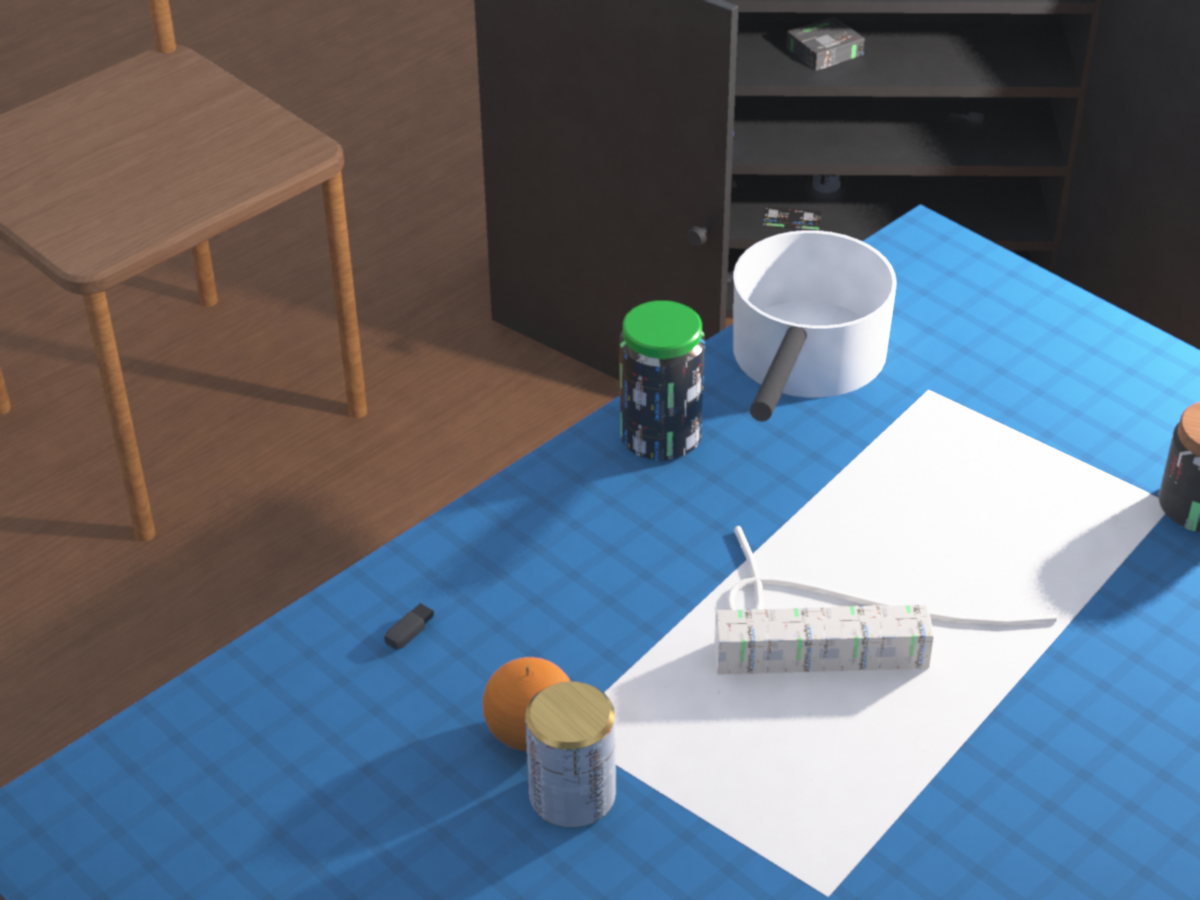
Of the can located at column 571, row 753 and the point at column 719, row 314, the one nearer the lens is the can located at column 571, row 753.
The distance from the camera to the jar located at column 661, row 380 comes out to 2.0 meters.
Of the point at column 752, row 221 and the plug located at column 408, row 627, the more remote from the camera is the point at column 752, row 221.
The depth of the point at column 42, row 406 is 3.1 meters.
